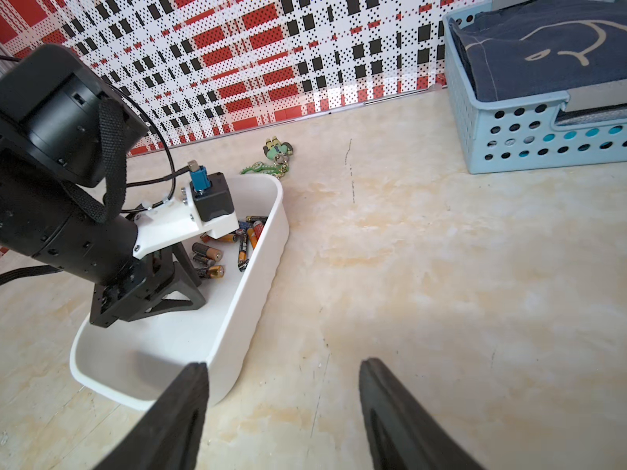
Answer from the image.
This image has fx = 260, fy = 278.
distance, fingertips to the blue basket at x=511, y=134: 0.310 m
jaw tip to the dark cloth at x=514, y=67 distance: 0.353 m
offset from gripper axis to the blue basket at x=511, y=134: right: 0.223 m, then up: 0.053 m
